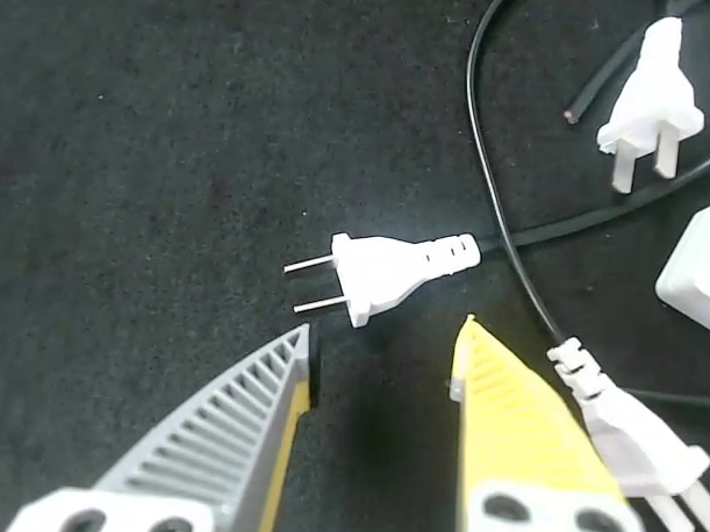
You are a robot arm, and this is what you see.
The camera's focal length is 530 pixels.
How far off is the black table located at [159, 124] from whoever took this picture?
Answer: 16.0 cm
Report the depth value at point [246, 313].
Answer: 14.9 cm
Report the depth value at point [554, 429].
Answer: 9.4 cm
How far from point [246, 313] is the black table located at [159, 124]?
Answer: 6.4 cm
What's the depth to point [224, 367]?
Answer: 14.6 cm
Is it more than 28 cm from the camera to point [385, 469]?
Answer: no
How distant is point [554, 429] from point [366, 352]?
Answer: 6.1 cm
